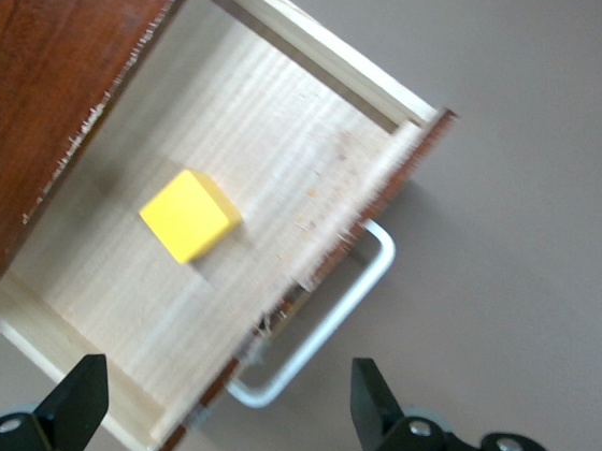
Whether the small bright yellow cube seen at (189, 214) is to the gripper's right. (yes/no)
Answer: No
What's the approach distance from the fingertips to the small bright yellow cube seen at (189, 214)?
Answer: 13.5 centimeters
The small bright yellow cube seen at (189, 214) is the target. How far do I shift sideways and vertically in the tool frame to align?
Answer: 3.8 centimeters to the left; 4.6 centimeters up
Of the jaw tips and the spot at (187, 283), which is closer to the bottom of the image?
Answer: The jaw tips
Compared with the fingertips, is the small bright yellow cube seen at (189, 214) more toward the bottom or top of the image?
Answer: Top
